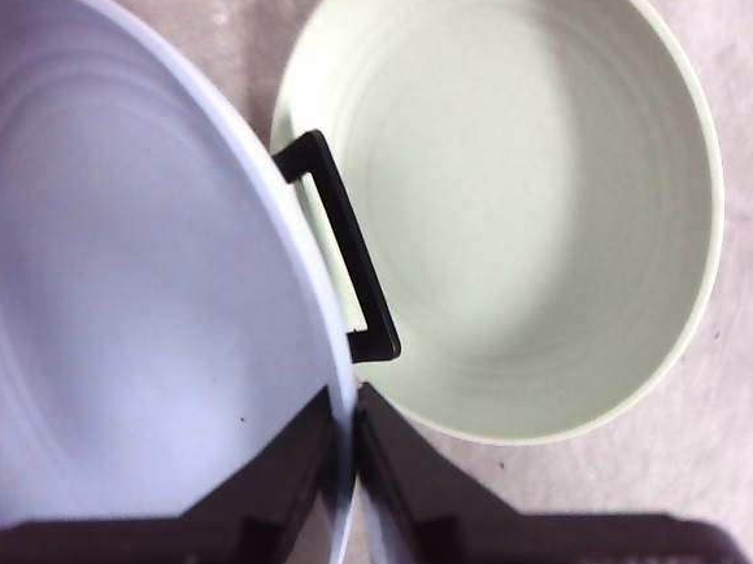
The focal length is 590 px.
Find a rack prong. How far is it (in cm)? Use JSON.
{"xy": [344, 249], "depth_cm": 26.3}
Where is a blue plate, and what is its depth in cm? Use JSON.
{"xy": [118, 284], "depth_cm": 17.3}
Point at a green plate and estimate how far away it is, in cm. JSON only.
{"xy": [519, 192], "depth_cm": 23.9}
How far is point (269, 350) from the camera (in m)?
0.154
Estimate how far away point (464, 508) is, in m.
0.079
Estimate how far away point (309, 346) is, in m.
0.146
